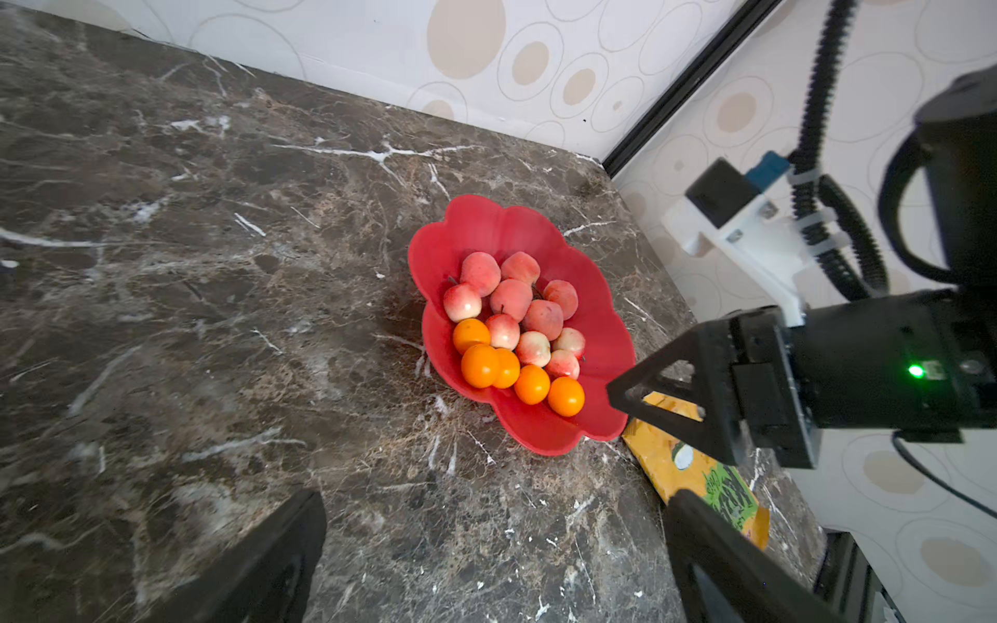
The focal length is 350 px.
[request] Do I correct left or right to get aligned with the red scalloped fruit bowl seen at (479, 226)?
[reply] left
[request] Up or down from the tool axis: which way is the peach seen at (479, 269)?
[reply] down
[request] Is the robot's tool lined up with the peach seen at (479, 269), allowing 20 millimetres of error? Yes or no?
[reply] no
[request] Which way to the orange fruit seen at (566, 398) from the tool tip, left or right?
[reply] right
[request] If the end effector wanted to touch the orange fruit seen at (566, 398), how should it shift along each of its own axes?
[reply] right: 65 millimetres, then down: 119 millimetres, then forward: 184 millimetres
